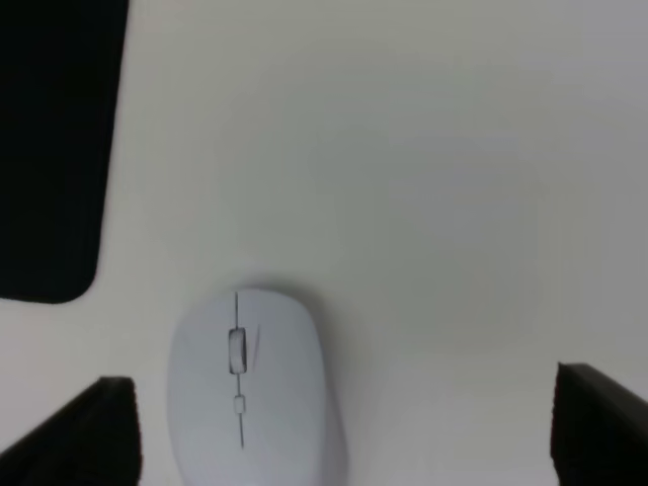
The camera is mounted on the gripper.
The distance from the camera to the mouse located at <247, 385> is 226mm.
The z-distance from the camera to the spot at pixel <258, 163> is 249mm.
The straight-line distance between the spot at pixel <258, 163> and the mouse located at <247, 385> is 88mm.
